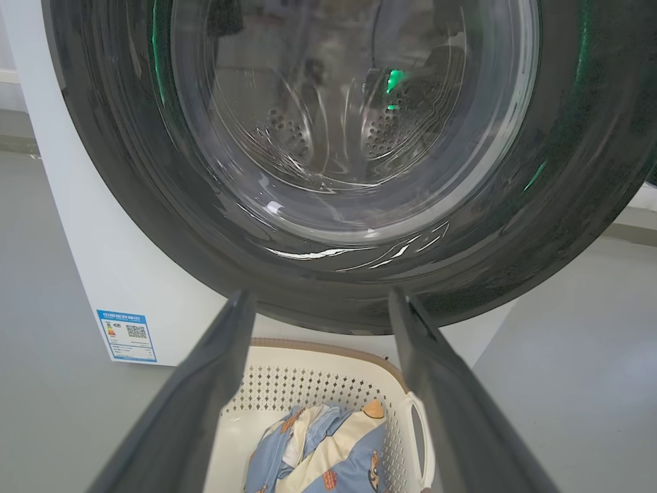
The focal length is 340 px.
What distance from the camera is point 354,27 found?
31.2cm

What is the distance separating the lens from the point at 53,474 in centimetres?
40.7

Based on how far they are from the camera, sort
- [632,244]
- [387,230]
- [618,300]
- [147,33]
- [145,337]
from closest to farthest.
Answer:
[147,33] < [387,230] < [145,337] < [618,300] < [632,244]

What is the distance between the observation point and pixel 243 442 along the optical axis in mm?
479

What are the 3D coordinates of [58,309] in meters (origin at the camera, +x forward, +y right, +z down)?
(0.611, -0.495, 0.116)

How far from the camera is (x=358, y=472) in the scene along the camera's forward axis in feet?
1.225

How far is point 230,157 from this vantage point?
35.9 centimetres

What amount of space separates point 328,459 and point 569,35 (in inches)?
18.55

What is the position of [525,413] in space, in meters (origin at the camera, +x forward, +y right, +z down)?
(0.578, 0.343, 0.292)

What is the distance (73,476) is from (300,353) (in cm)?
31.6

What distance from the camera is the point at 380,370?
0.459 metres

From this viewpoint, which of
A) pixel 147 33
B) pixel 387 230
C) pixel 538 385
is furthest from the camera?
pixel 538 385

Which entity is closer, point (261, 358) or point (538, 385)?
point (261, 358)

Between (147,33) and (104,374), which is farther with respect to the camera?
(104,374)

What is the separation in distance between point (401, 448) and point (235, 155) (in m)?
0.393

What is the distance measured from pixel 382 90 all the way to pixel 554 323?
74.8 cm

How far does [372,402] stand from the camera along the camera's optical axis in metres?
0.441

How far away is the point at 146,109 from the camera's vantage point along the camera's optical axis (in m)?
0.302

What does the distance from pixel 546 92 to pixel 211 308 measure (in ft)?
1.455

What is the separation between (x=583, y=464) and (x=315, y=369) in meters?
0.454

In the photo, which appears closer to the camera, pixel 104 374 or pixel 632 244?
pixel 104 374

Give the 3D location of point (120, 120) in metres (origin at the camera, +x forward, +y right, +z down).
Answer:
(0.298, -0.187, -0.113)

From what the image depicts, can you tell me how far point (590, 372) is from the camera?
0.681 m
